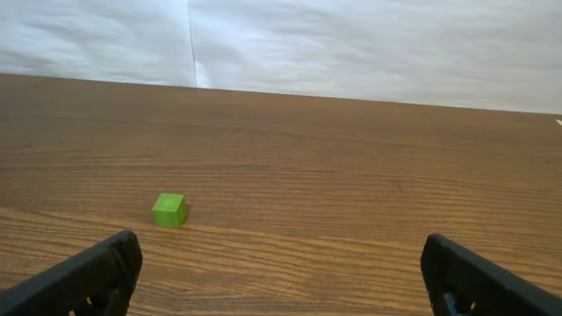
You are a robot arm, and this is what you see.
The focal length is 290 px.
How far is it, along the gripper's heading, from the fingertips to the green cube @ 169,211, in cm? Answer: 17.2 cm
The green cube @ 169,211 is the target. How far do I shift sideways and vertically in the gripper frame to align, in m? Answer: 0.123 m left; 0.121 m down
